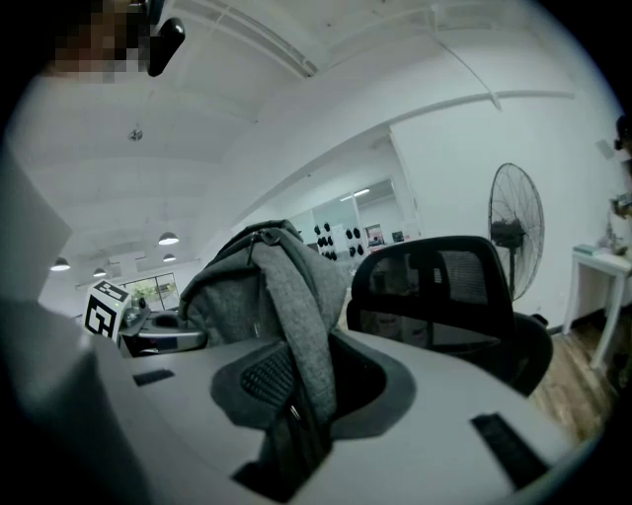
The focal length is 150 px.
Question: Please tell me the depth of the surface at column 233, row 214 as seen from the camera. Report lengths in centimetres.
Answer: 264 cm

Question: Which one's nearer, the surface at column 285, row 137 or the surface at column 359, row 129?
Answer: the surface at column 359, row 129

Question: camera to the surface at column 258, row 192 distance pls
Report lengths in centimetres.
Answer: 208 cm

